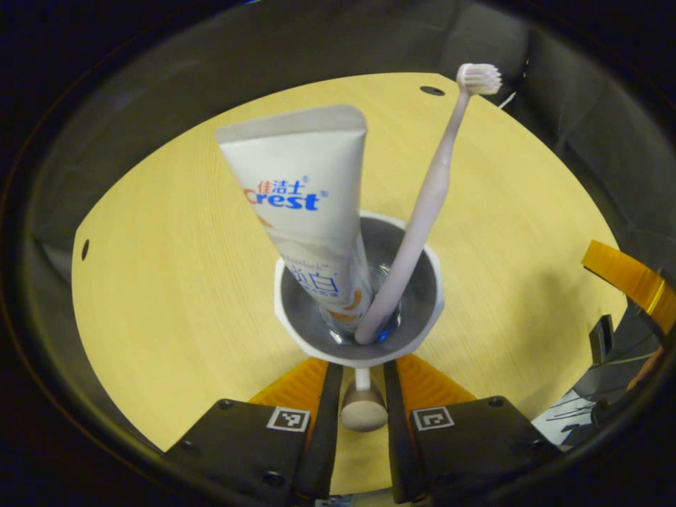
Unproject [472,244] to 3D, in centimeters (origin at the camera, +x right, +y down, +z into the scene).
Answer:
(14.6, -1.1, 21.3)

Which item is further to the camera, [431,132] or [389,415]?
[431,132]

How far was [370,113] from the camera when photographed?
0.306 m

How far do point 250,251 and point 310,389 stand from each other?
0.602ft

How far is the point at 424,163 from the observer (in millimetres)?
257

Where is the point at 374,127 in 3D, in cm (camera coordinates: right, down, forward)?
(5.0, -22.0, 29.0)

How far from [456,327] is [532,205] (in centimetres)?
22.3

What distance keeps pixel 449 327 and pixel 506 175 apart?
0.842 feet

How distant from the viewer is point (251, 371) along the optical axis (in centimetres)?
19.0

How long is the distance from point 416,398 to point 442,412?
0.80 inches

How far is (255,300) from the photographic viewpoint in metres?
0.216

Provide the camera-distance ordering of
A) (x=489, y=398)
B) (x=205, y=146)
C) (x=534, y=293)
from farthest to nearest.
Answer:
1. (x=205, y=146)
2. (x=534, y=293)
3. (x=489, y=398)

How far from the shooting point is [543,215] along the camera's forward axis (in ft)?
0.681

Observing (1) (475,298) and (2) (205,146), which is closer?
(1) (475,298)

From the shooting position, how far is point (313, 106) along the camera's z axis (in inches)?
12.91

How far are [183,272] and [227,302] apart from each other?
0.086 metres

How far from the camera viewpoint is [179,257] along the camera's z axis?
242 millimetres

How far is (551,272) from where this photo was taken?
0.182 metres

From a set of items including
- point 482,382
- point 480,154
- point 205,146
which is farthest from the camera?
point 205,146

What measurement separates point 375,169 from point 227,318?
0.264 meters

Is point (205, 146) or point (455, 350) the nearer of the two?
point (455, 350)

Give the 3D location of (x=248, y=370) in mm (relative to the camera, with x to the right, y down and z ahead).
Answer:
(-98, 136, 190)

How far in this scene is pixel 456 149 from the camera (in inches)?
10.31
